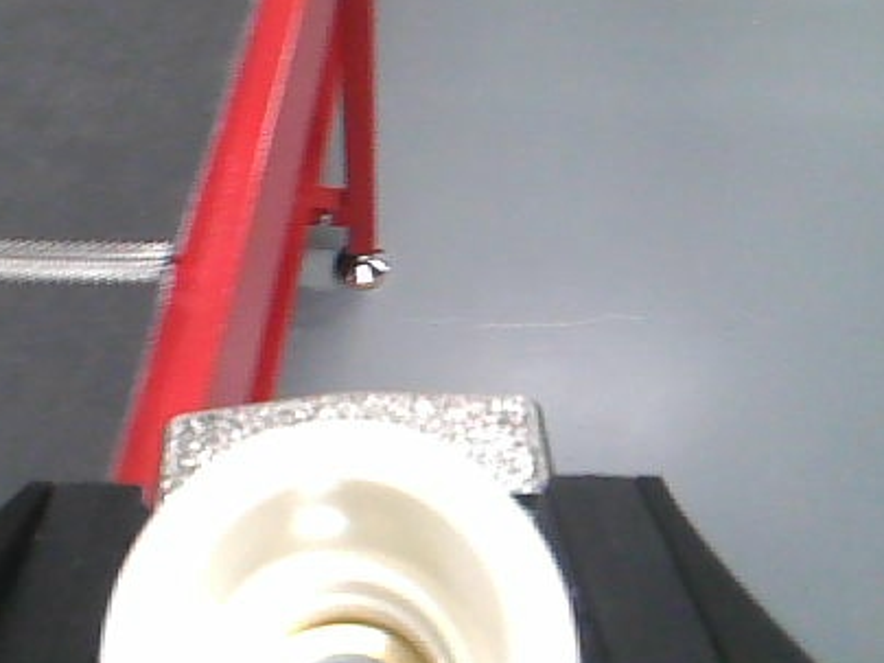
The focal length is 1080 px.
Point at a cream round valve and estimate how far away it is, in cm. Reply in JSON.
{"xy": [309, 605], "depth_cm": 10.5}
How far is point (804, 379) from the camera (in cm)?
147.7
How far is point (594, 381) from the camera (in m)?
1.50
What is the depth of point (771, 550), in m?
1.32
